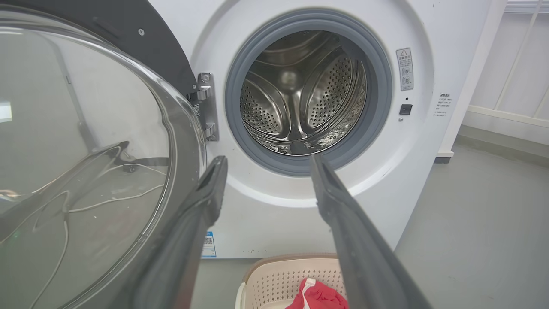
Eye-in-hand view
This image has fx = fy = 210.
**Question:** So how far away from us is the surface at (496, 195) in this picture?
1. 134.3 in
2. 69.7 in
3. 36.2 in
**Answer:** 3. 36.2 in

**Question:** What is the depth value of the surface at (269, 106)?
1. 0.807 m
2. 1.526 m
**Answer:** 1. 0.807 m

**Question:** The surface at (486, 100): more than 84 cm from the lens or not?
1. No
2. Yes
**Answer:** 2. Yes

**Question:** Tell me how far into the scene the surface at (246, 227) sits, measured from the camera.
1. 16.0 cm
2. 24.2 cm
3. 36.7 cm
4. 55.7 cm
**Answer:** 4. 55.7 cm

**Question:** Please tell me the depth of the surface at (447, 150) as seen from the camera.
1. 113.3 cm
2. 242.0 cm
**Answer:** 1. 113.3 cm

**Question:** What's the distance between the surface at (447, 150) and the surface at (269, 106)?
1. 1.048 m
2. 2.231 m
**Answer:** 1. 1.048 m

